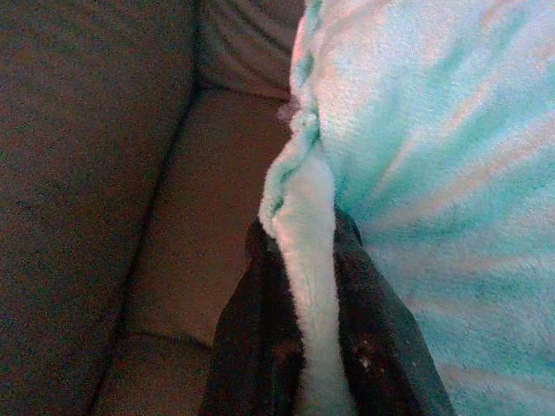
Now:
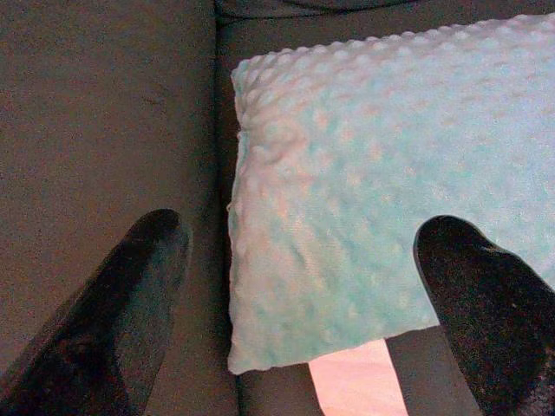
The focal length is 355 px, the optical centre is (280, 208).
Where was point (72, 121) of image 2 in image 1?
out of view
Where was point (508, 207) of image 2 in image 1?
out of view
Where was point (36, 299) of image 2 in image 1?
out of view
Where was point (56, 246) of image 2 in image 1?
out of view
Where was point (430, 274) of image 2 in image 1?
on the gripper
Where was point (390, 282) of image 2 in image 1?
out of view
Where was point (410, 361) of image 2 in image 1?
out of view
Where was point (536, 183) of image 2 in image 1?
out of view
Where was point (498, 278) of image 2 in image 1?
on the gripper
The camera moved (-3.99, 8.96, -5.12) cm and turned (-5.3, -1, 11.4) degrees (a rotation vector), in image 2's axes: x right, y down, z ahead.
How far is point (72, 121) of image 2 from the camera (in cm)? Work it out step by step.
Match in image 1: out of view, so can't triangulate
Depth by eye ≈ 21.2 cm
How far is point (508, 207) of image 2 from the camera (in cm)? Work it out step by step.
Match in image 1: out of view, so can't triangulate
Depth by eye ≈ 19.6 cm
